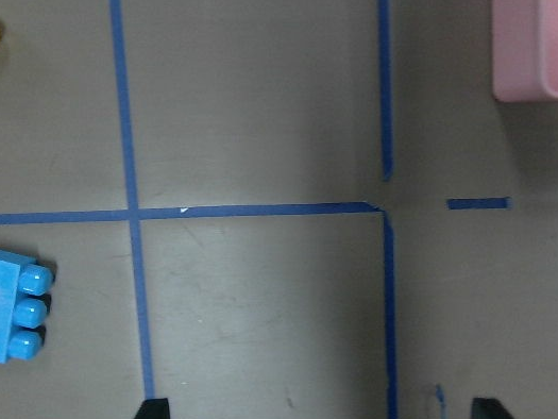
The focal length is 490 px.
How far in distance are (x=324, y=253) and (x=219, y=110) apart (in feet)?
0.545

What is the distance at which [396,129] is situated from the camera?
46.0 centimetres

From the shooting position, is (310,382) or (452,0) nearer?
(452,0)

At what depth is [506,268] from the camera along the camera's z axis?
0.473 m

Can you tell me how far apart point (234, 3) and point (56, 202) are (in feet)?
0.801

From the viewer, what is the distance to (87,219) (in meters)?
0.465

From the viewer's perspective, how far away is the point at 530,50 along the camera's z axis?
0.379 metres

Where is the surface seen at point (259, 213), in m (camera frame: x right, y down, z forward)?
(-0.018, 0.004, 0.465)

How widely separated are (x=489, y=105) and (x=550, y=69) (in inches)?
2.46

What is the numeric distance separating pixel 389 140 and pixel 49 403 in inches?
16.43

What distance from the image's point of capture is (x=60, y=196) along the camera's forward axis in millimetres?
463

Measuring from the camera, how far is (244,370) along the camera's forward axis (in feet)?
1.575

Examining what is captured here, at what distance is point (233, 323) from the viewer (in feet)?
1.561

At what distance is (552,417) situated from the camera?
0.488 meters

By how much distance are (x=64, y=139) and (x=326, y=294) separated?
0.284 metres

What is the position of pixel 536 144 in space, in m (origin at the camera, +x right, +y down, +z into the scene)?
(0.241, -0.061, 0.462)

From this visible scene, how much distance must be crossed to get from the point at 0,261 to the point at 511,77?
469mm

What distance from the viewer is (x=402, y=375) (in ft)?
1.583

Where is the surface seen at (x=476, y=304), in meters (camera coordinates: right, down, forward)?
(0.193, 0.093, 0.476)
